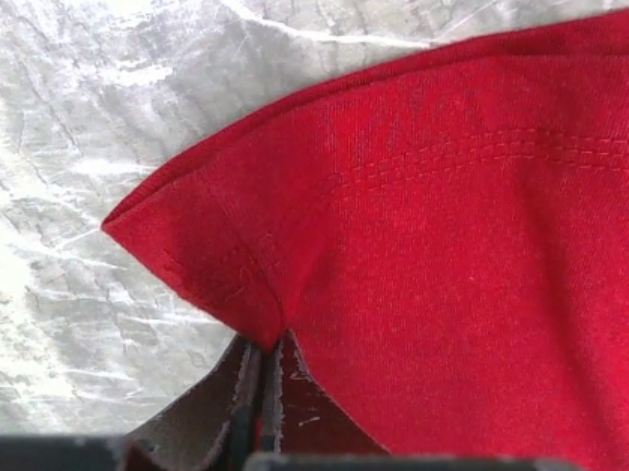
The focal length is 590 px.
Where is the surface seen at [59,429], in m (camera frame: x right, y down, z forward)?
(-0.078, 0.060, 0.174)

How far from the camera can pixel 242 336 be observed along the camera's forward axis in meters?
0.133

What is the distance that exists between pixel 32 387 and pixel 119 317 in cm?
3.8

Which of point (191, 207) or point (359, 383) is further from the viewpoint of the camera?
point (359, 383)

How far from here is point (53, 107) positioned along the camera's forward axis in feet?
0.426

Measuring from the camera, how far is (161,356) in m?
0.163

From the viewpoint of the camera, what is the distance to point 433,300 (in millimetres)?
157

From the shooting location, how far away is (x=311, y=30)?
4.98 inches

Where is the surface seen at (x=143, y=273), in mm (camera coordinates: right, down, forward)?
(-44, 10, 151)

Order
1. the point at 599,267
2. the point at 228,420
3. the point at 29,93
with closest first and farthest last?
1. the point at 228,420
2. the point at 29,93
3. the point at 599,267

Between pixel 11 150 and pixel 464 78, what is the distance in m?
0.104

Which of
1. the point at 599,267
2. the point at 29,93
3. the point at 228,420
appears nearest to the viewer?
the point at 228,420

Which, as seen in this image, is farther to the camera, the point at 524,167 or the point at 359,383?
the point at 359,383

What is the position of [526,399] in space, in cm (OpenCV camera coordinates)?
(6.2, 4.9, 17.2)

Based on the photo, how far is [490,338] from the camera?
163 millimetres

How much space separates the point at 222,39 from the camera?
0.126 m

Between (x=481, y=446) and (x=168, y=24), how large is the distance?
14.8 cm

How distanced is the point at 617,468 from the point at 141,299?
15.6cm

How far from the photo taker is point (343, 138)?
13.7 centimetres

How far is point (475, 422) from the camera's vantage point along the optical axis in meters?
0.176

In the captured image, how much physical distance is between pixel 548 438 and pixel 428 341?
5.5 centimetres
